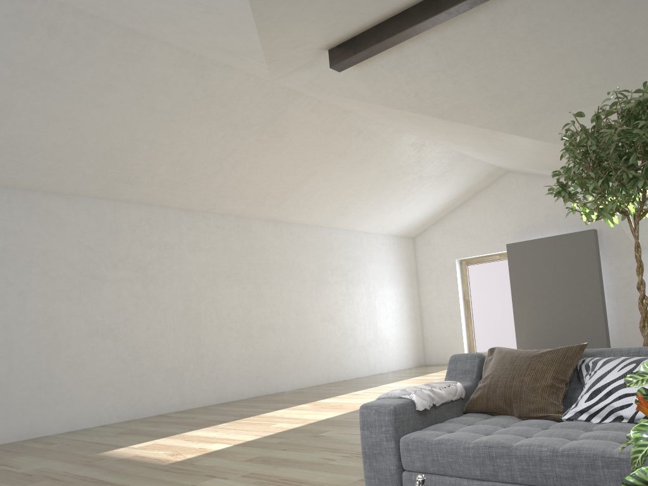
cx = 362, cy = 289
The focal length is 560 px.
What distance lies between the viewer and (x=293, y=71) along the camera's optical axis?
6.02 metres

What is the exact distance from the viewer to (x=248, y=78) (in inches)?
238

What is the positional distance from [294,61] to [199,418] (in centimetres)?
410

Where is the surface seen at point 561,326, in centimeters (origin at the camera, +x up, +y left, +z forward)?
(-66, -350, 989)

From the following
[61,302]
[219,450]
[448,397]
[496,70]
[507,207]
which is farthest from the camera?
[507,207]

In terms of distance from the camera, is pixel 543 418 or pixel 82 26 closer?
pixel 543 418

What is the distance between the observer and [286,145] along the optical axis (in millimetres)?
7408

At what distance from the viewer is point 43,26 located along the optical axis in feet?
15.2

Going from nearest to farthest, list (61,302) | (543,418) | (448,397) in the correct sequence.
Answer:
(543,418)
(448,397)
(61,302)

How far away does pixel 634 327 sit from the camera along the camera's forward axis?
9429 mm

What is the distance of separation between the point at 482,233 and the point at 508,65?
593 centimetres

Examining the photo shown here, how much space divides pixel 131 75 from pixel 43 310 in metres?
2.83

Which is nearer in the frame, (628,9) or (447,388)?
(447,388)

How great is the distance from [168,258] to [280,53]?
363 centimetres

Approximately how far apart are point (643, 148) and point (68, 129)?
5.40 metres

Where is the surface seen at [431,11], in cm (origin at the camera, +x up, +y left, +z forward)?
(238, -59, 481)

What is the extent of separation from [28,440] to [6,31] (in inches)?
158

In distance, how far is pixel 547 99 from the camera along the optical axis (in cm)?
581

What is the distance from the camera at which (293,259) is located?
942 cm

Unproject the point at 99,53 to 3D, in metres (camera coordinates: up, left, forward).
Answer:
(2.13, 2.38, 5.07)

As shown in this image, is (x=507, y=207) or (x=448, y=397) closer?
(x=448, y=397)

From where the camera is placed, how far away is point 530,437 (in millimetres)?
2208

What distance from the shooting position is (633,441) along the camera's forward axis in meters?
1.04
